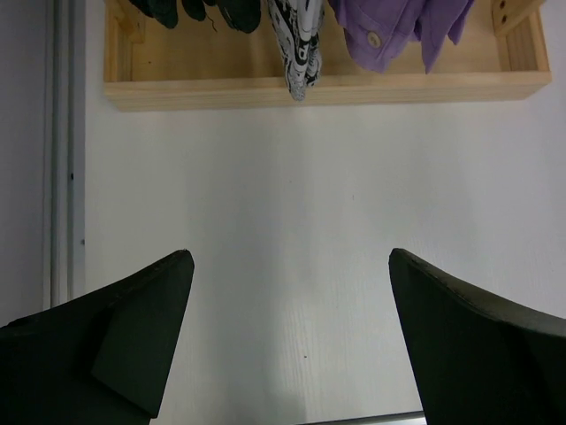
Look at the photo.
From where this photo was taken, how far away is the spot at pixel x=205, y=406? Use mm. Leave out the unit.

416

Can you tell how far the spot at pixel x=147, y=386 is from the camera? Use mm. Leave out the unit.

105

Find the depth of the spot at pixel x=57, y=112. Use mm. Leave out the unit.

467

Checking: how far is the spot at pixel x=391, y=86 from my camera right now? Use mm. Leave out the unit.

439

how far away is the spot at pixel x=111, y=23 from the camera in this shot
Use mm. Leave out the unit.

436

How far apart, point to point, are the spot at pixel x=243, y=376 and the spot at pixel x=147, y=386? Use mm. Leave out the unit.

352

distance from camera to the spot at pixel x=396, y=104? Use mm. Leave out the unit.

487

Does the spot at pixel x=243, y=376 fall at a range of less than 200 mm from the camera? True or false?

False.

